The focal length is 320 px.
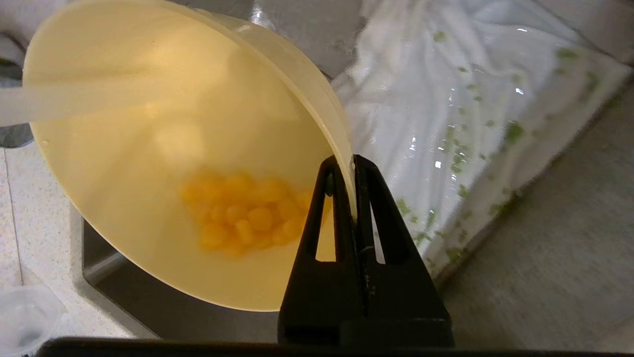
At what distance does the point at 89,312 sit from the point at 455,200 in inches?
17.69

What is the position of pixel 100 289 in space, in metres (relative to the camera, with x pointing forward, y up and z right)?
(0.376, -0.131, -0.259)

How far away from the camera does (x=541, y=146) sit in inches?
12.41

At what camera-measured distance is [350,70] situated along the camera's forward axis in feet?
1.171

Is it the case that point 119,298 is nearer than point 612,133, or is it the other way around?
point 612,133

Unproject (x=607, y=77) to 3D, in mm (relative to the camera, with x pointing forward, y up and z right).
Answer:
(279, 90, 255)

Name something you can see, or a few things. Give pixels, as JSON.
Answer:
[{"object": "bowl", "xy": [148, 149]}]

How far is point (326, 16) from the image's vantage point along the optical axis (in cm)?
34.9

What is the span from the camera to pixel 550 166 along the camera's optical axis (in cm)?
31.8

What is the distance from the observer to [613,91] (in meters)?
0.279

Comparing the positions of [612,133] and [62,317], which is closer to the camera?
[612,133]

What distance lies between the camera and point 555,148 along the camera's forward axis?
0.310m

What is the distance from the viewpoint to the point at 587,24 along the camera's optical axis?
277 millimetres

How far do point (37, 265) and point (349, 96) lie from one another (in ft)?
1.373

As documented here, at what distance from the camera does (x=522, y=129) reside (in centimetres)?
31.7

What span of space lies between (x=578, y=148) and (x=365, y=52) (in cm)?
22.8

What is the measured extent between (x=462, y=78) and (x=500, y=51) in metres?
0.039
